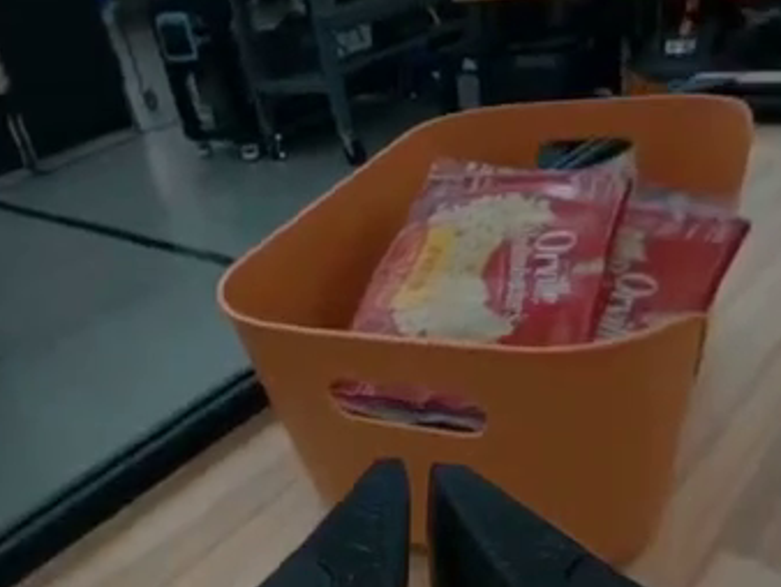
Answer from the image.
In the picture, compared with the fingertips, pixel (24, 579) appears lower.
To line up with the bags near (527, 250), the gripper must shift right.
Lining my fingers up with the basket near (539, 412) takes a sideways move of 0.047 m right.
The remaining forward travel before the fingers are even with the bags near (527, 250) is 0.220 m.
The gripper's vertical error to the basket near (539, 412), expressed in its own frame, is 0.038 m down.
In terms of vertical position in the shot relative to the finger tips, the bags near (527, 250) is further up.
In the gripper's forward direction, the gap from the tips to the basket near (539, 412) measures 0.122 m.
